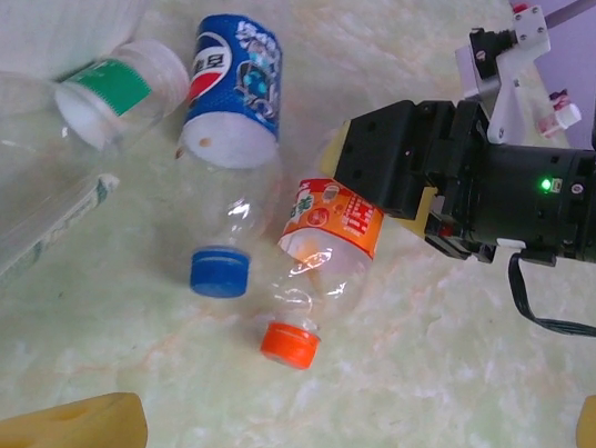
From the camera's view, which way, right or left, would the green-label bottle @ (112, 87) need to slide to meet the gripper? Right.
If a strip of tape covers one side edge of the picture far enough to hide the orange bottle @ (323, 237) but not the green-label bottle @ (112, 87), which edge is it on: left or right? Right.
